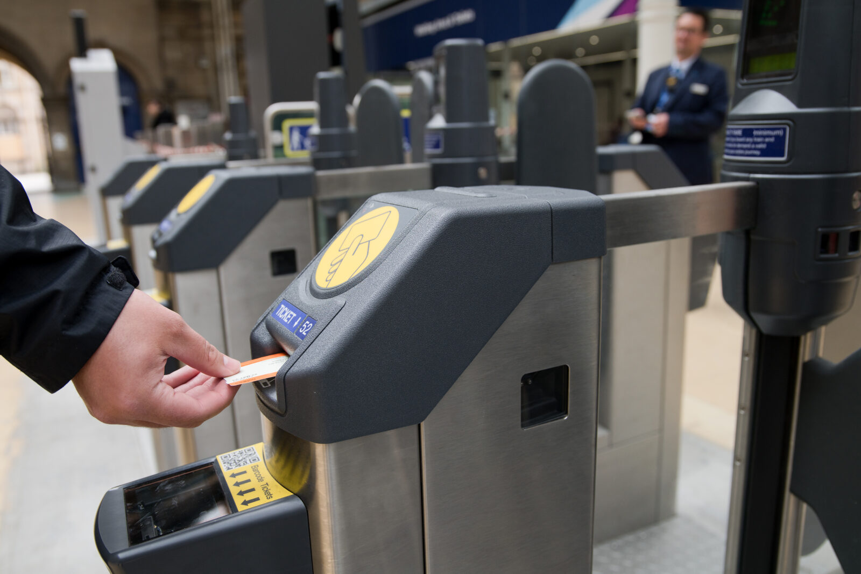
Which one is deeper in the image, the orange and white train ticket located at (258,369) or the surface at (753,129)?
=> The surface at (753,129).
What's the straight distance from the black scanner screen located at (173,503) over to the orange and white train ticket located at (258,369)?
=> Estimated: 138 millimeters.
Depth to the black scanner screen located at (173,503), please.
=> Estimated at 851 millimeters.
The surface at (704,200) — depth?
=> Its depth is about 996 millimeters.
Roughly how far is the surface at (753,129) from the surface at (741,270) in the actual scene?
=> Looks like 151 millimeters.
